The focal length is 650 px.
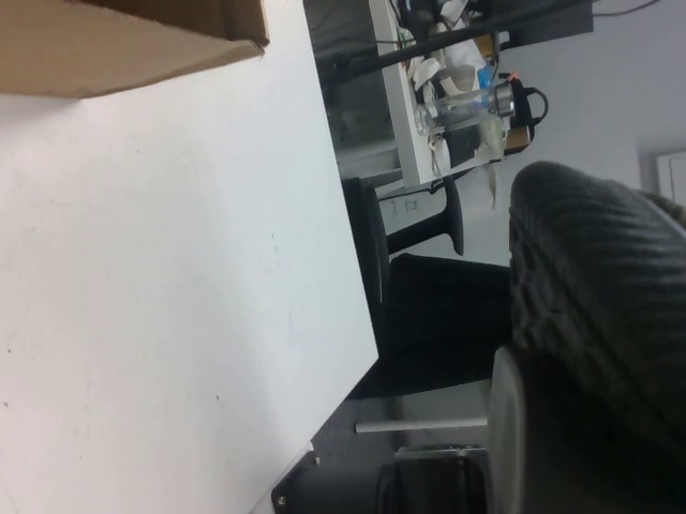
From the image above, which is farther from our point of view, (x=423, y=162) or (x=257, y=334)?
(x=423, y=162)

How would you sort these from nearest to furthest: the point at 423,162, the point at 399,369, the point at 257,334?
the point at 257,334, the point at 423,162, the point at 399,369

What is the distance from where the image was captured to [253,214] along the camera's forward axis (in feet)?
1.890

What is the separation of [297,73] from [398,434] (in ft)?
6.706

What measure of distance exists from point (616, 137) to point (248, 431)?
2385 mm

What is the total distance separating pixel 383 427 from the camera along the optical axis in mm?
2461

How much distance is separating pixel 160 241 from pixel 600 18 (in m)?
2.451

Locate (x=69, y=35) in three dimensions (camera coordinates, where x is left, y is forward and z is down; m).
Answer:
(0.104, 0.254, -0.091)

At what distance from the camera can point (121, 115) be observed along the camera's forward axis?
430mm

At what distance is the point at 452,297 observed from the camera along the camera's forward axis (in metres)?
1.493

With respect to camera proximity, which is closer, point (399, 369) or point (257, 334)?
point (257, 334)

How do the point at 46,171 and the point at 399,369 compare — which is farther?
the point at 399,369

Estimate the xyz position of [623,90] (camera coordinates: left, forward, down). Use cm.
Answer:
(-106.9, 246.5, -68.2)

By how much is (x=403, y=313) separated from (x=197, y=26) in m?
1.167

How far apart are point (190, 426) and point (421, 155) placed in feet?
3.137

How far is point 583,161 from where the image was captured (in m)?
2.567

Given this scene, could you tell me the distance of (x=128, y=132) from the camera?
0.433 meters

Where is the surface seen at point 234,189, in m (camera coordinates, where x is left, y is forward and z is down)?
(0.088, 0.551, -0.070)

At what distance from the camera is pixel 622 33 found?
242.2cm

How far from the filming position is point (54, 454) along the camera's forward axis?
336mm

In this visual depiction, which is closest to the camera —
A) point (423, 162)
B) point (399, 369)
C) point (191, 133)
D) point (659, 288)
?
point (659, 288)

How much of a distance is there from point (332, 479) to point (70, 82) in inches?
13.79

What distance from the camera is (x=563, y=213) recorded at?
0.102 meters
